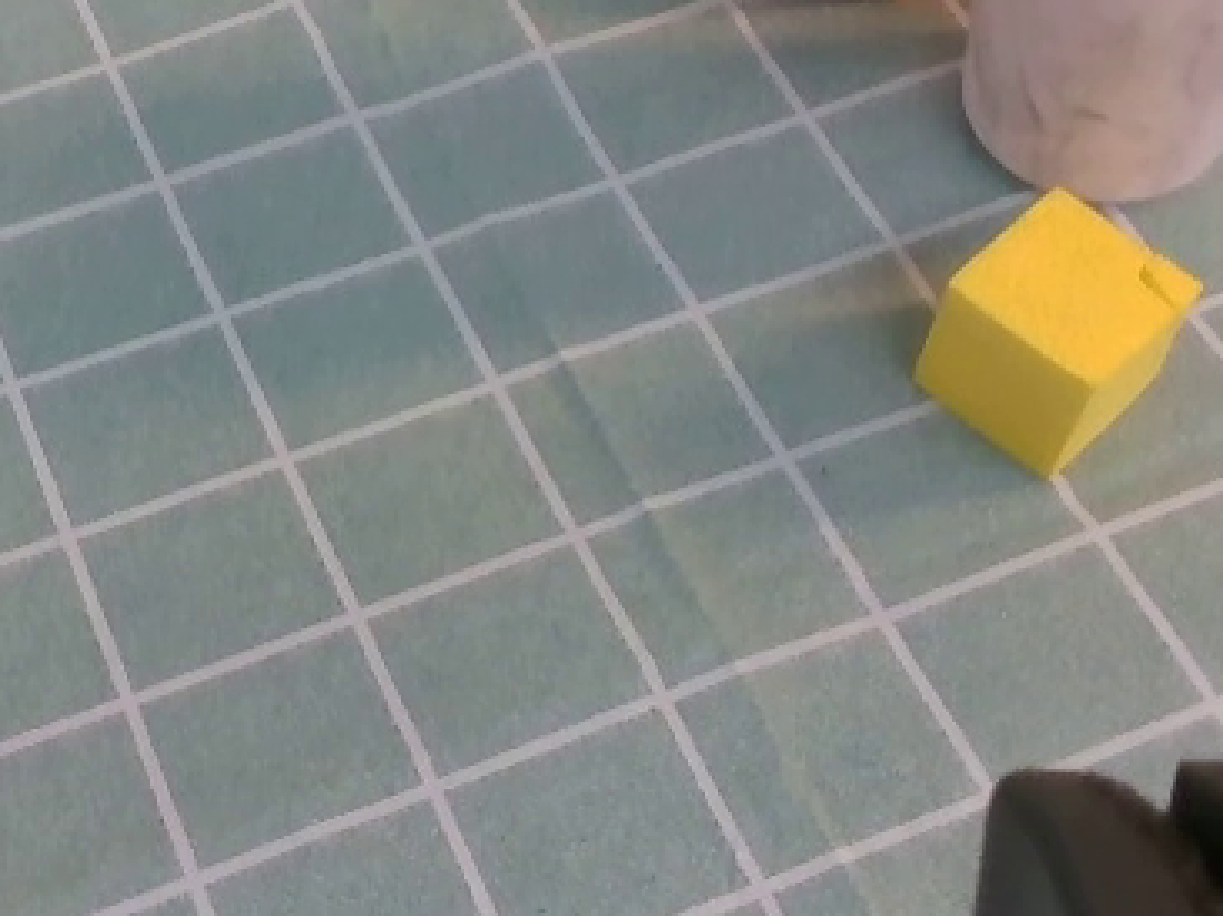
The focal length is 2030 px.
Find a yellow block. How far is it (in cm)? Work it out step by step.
Position in the image: (1060, 322)
Edge pixels: (982, 436), (1117, 233)
Span in the image = √((1117 - 982)² + (436 - 233)²) = 244 px
Actual span ≈ 4.9 cm
Depth = focal length × actual span / span in the image = 2030 × 4.9 / 244 = 40.8 cm
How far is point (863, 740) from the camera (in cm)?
39.1
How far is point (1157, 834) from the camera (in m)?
0.104
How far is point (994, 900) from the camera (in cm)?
11.3
